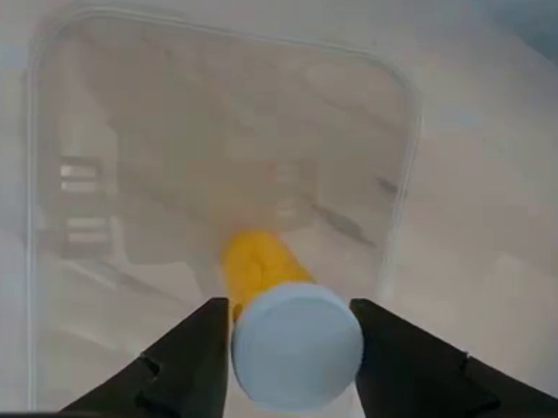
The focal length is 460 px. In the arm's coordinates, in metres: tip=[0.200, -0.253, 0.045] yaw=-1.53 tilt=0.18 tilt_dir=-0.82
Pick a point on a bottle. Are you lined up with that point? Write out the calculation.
Bottle: at (283, 320)
Spot straight below the gripper: (295, 315)
Error right in the picture ≈ -0.007 m
Error up in the picture ≈ 0.007 m
Picture right, in the arm's axes = (cos(yaw), sin(yaw)) = (cos(-1.53), sin(-1.53)) = (0.041, -0.999)
Picture up, in the arm's axes = (-sin(yaw), cos(yaw)) = (0.999, 0.041)
Move = error right * picture right + error up * picture up = -0.007 * (0.041, -0.999) + 0.007 * (0.999, 0.041) = (0.007, 0.007) m
Goal = tip + move = (0.200, -0.253) + (0.007, 0.007) = (0.207, -0.246) m
Length of the move = sqrt(0.007^2 + 0.007^2) = 0.010 m
Lined up (within 0.02 m)? 0.010 < 0.02, so yes
